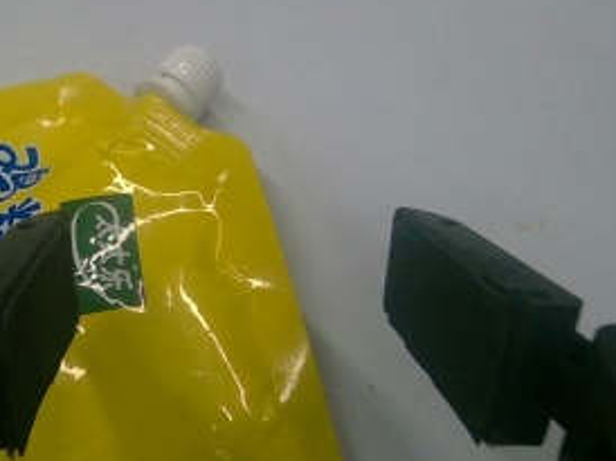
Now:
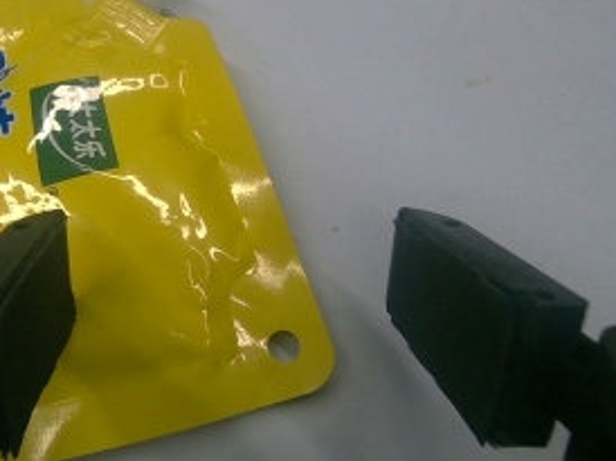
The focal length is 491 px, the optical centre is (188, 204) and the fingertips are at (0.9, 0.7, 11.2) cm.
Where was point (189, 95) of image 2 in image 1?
[225, 221]
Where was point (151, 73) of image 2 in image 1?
[187, 193]
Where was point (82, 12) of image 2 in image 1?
[119, 117]
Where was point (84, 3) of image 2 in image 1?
[122, 106]
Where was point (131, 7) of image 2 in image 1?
[170, 117]
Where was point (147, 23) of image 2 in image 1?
[184, 135]
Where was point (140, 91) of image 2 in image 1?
[174, 214]
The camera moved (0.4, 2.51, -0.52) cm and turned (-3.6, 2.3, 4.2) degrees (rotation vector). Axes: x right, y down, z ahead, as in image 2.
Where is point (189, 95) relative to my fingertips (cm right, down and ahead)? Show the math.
Same point in image 1: (225, 221)
Lens distortion: small
With the camera's turn undone = (225, 221) rotated by (3.6, -2.3, -4.2) degrees = (205, 188)
Shift in y = 188 - 95 = 93 px
Pixels from centre = 188 - 204 = -16 px
Depth = (focal length * move down - pixels from centre * move ahead) / shift = (491 * 2.51 - (-16) * (-0.52)) / 93 = (1232.41 - 8.32) / 93 = 1224.09 / 93 = 13.2 cm
Right of the camera = (x - centre x) * depth / focal length = (189 - 188) * 13.2 / 491 = 0.0 cm
Down from the camera = (y - centre y) * depth / focal length = (95 - 204) * 13.2 / 491 = -2.9 cm
Offset = (right, down, depth) - fingertips = (0.0, -2.9, 13.2) - (0.9, 0.7, 11.2) = (-0.9, -3.6, 2.0) cm
If I closed now, would that point be between the fingertips? no
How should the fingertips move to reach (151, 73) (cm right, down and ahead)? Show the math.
Same point in image 1: (187, 193)
Lens distortion: small
With the camera's turn undone = (187, 193) rotated by (3.6, -2.3, -4.2) degrees = (165, 163)
Shift in y = 163 - 73 = 90 px
Pixels from centre = 163 - 204 = -41 px
Depth = (focal length * move down - pixels from centre * move ahead) / shift = (491 * 2.51 - (-41) * (-0.52)) / 90 = (1232.41 - 21.32) / 90 = 1211.09 / 90 = 13.5 cm
Right of the camera = (x - centre x) * depth / focal length = (151 - 188) * 13.5 / 491 = -1.0 cm
Down from the camera = (y - centre y) * depth / focal length = (73 - 204) * 13.5 / 491 = -3.6 cm
Offset = (right, down, depth) - fingertips = (-1.0, -3.6, 13.5) - (0.9, 0.7, 11.2) = (-1.9, -4.3, 2.3) cm
If I closed now, would that point be between the fingertips? no
